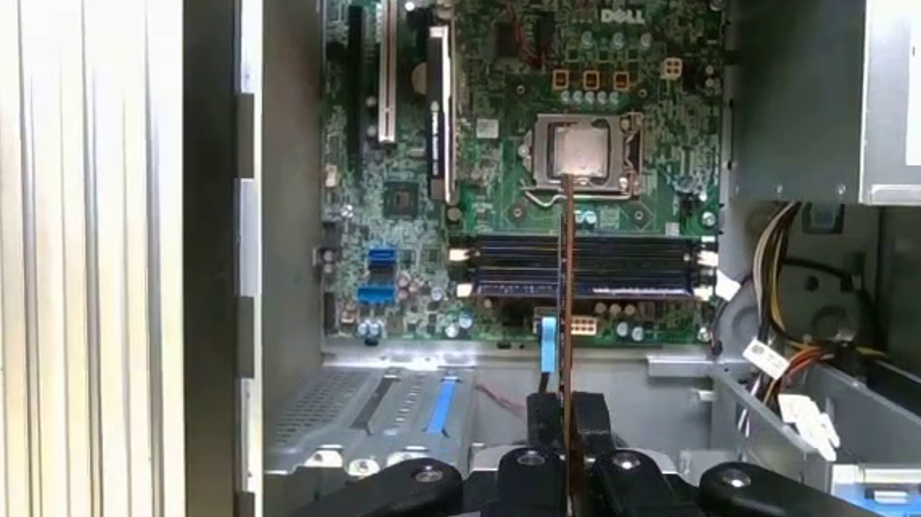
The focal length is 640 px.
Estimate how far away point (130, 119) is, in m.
0.400
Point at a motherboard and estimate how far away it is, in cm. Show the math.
Location: (483, 87)
Endpoints: (324, 141), (719, 154)
Apparent size = √((719 − 324)² + (154 − 141)²) = 395 px
Real size ≈ 24.3 cm
Depth = focal length × real size ÷ apparent size = 640 × 24.3 ÷ 395 = 39.4 cm
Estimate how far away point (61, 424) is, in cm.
41.0
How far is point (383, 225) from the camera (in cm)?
39.3
